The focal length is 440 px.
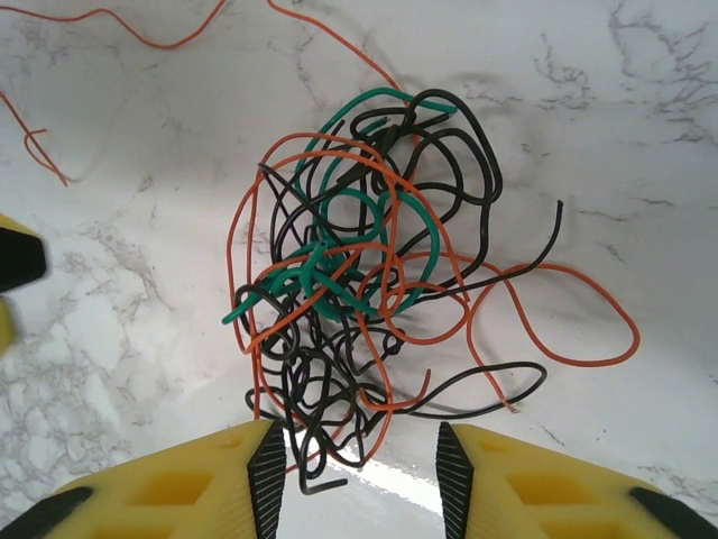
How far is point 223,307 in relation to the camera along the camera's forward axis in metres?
0.232

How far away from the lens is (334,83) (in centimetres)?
20.8

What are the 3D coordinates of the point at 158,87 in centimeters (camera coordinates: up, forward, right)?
(11.0, 26.1, -11.9)

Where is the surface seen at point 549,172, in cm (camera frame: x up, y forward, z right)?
(3.8, 16.6, 7.2)

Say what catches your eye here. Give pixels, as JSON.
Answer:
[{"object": "orange strand", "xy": [122, 24]}]

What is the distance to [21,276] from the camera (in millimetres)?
160

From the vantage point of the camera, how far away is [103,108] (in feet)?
0.928

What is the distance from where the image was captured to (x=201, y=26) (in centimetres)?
24.8

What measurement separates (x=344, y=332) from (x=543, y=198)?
9.4cm

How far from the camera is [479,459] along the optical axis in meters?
0.072

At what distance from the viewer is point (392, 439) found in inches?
7.41

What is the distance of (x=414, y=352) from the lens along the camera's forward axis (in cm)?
18.6

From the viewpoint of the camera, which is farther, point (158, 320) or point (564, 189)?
point (158, 320)

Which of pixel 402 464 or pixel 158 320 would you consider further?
pixel 158 320

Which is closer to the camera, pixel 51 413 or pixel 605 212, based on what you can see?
pixel 605 212

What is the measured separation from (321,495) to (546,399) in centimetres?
11.0

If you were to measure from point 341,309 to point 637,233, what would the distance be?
0.362 feet

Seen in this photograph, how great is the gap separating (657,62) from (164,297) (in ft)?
0.826
